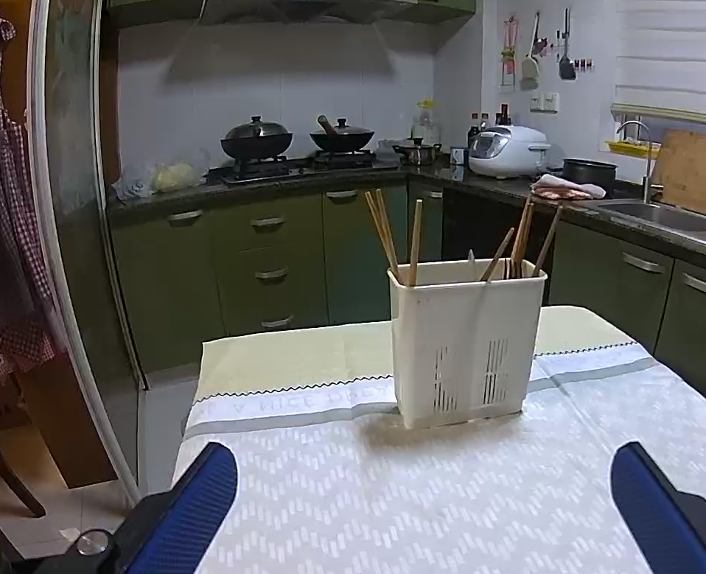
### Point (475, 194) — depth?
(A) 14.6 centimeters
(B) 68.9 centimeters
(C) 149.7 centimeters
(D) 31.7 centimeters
C

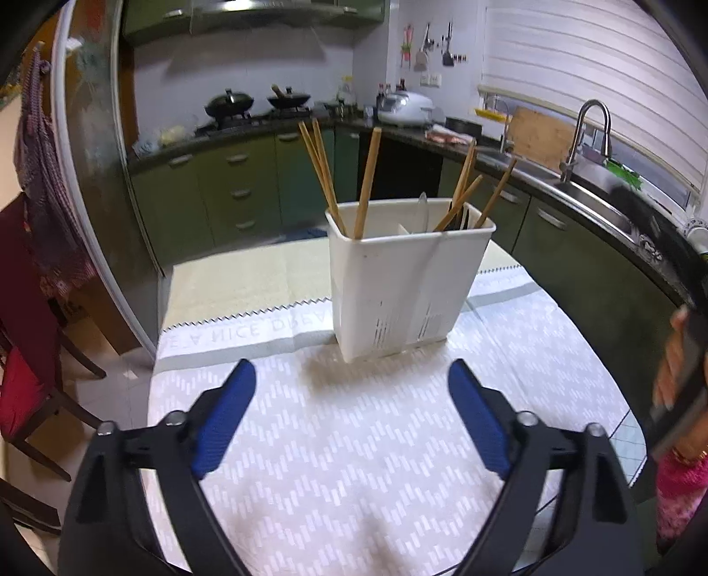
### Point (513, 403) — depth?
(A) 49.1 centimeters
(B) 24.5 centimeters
B

